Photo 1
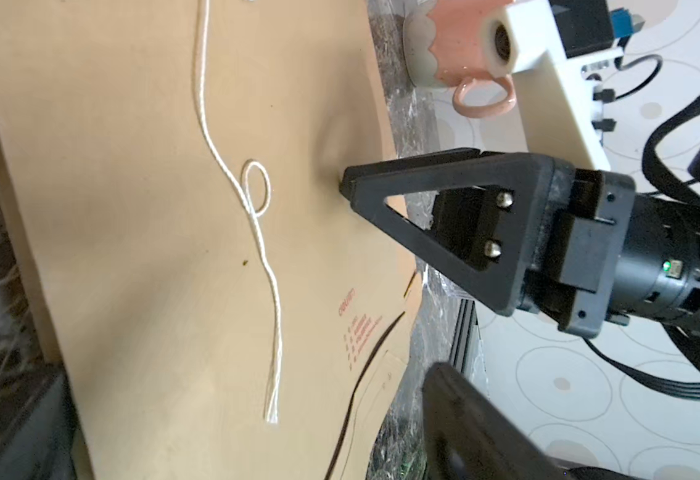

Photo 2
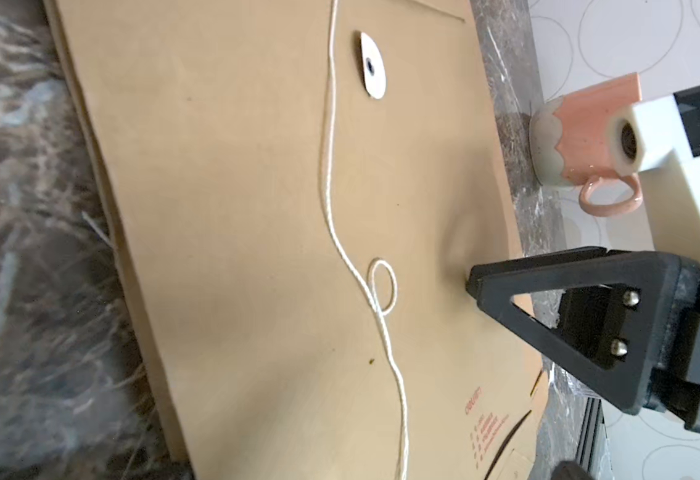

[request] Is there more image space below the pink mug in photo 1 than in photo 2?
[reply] yes
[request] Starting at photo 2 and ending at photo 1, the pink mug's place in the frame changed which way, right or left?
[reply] left
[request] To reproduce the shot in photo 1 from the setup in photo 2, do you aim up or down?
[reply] down
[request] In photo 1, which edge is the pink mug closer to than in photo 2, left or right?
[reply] left
